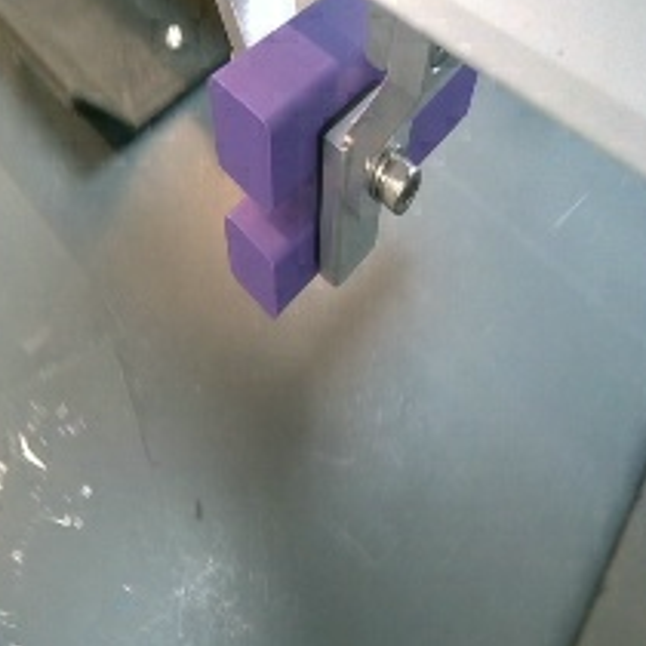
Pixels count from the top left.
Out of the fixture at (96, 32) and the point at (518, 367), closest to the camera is the point at (518, 367).
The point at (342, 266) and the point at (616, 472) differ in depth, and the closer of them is the point at (342, 266).
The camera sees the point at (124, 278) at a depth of 209 millimeters.
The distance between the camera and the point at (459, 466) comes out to 192 millimeters.
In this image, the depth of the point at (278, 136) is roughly 105 millimeters.
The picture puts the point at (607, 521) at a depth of 190 millimeters.
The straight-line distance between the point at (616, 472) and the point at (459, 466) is 63 millimeters.
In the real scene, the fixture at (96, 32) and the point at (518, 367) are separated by 259 millimeters, point to point.
